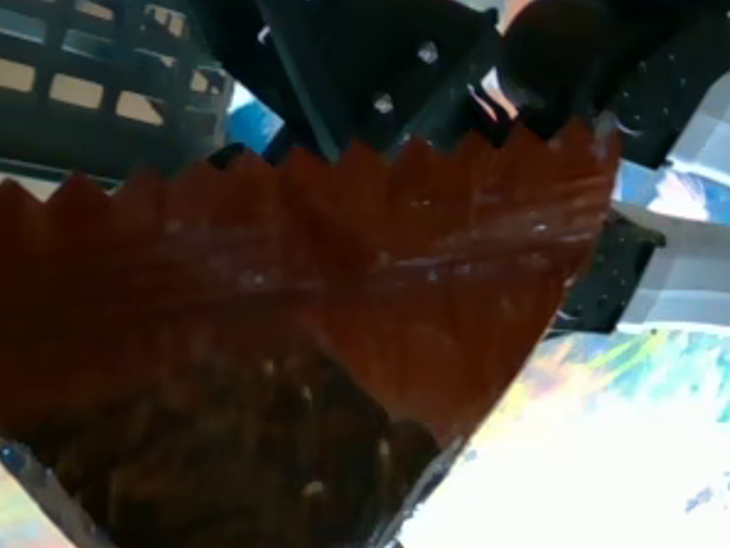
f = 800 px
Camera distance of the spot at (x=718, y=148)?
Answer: 39.6 centimeters.
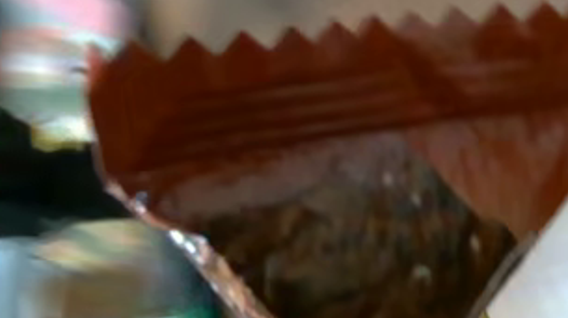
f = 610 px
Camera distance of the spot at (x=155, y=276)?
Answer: 49.5 centimeters.
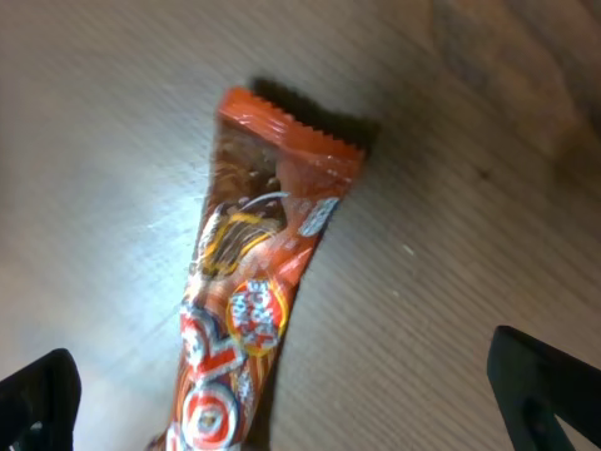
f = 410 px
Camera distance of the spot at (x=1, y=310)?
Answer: 19.8 centimeters.
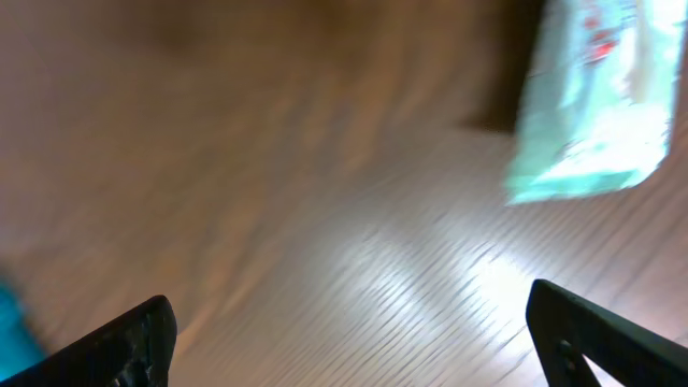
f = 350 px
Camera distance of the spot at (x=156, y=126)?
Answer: 18.1 centimeters.
